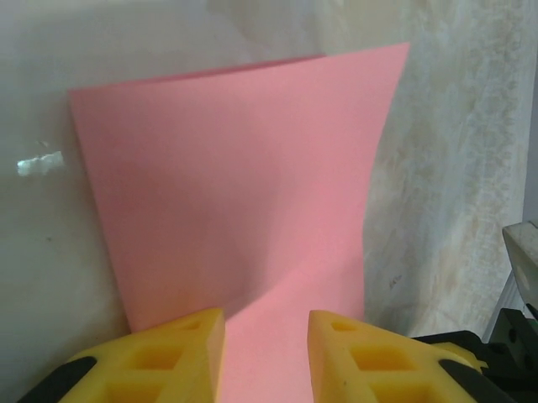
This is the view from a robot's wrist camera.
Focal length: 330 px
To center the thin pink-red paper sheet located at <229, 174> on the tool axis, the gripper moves 11 millimeters left and 39 millimeters up.
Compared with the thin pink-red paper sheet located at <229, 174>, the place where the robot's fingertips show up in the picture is lower.
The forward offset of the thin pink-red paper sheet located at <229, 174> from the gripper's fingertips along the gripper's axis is 18 millimeters.
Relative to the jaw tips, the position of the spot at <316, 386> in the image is lower.
